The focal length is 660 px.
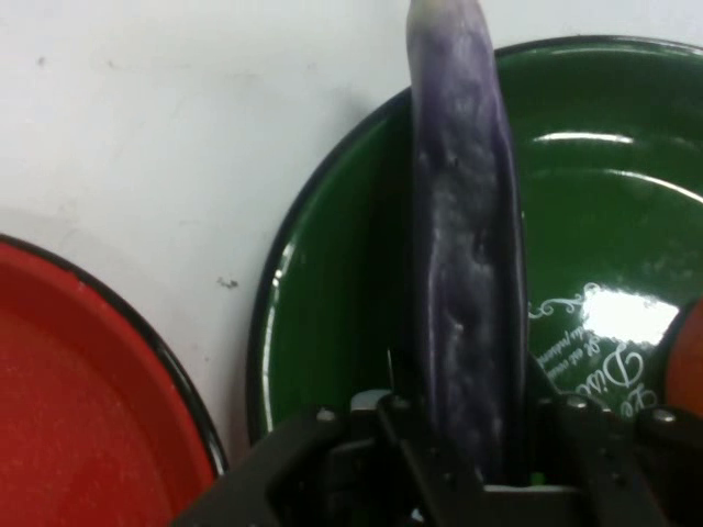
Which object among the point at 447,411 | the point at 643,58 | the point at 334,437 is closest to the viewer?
the point at 334,437

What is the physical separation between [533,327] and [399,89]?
0.106 m

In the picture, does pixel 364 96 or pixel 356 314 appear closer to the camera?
pixel 356 314

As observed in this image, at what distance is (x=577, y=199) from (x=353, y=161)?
80 millimetres

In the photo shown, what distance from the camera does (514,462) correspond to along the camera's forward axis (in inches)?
6.04

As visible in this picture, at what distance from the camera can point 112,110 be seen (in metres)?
0.264

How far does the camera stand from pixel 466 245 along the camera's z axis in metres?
0.163

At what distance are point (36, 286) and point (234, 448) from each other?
83 millimetres

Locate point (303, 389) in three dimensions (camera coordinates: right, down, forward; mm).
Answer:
(-15, 39, 203)

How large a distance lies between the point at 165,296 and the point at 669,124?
0.600ft

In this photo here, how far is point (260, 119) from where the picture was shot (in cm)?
25.9

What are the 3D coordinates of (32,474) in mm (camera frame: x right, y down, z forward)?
(-106, 70, 221)

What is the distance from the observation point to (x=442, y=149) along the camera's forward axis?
167 mm

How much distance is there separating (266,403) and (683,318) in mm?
136

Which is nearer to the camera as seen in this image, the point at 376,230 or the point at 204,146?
the point at 376,230

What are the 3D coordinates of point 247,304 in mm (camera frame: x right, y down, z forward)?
(-37, 15, 237)

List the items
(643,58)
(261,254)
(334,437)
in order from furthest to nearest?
(261,254) → (643,58) → (334,437)

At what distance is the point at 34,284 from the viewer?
0.215m

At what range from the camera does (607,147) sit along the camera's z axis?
230 mm

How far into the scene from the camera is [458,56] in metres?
0.171

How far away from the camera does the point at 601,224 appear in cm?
22.7

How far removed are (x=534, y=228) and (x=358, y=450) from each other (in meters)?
0.125

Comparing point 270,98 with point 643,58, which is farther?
point 270,98
